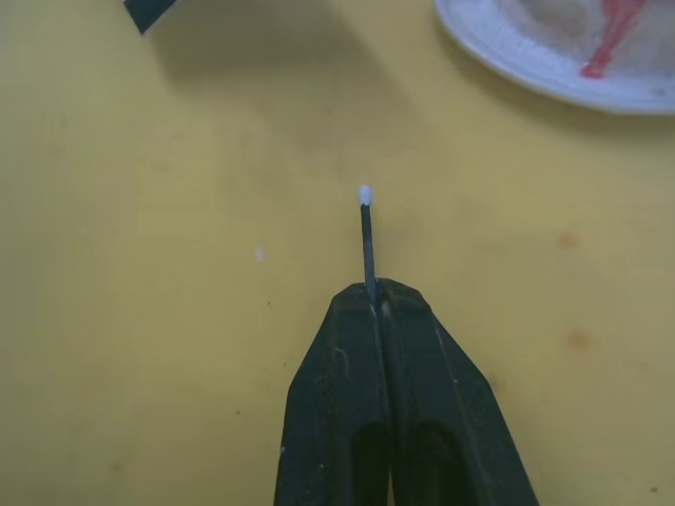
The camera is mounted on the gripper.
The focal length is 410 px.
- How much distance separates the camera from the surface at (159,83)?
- 149 millimeters
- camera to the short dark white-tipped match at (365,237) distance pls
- 112 millimeters
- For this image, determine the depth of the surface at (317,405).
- 63 millimeters
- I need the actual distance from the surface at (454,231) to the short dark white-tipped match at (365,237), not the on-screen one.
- 26 millimeters
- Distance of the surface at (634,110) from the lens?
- 131 millimeters
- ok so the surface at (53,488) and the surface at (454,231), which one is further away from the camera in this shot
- The surface at (454,231)
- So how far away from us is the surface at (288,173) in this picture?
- 128 millimeters
